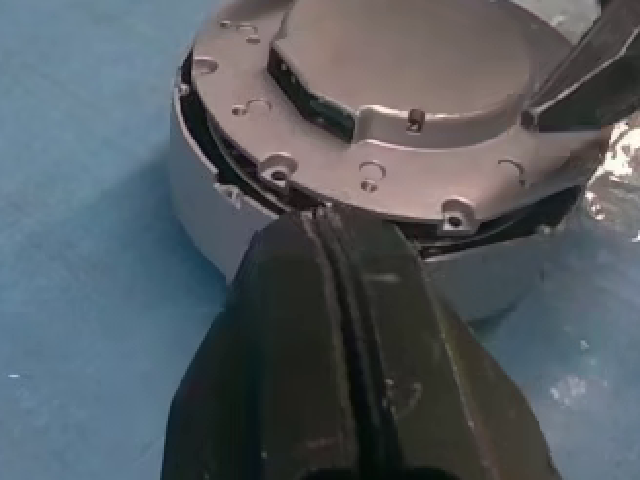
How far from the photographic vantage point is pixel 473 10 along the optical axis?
0.17m

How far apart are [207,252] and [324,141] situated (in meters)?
0.04

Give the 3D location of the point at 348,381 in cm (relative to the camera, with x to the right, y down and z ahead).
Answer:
(0.2, 1.2, 7.0)

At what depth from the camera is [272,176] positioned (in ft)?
0.47

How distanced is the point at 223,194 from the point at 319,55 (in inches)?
1.38

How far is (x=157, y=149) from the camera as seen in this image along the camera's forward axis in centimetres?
20.1

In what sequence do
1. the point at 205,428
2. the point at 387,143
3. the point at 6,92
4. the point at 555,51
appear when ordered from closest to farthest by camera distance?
the point at 205,428 → the point at 387,143 → the point at 555,51 → the point at 6,92

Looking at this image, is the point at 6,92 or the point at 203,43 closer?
the point at 203,43

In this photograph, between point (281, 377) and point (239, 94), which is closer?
point (281, 377)

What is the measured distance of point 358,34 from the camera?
0.528 feet

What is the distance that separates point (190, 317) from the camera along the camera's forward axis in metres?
0.17

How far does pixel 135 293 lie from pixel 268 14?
7.0 centimetres

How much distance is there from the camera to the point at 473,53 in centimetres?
16.1

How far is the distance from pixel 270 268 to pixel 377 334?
1.4cm

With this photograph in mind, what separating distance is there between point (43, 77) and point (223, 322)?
161 mm

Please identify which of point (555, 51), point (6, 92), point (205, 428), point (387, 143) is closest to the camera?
point (205, 428)

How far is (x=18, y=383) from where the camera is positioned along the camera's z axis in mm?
147

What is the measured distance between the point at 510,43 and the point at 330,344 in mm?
115

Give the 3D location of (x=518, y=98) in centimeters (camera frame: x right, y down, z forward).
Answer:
(3.9, -2.8, 15.5)

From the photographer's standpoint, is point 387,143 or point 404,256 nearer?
point 404,256

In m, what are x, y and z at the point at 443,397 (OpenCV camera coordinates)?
(0.010, 0.013, 0.068)

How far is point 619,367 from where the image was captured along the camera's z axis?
18.0 centimetres

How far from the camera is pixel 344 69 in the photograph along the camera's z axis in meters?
0.15
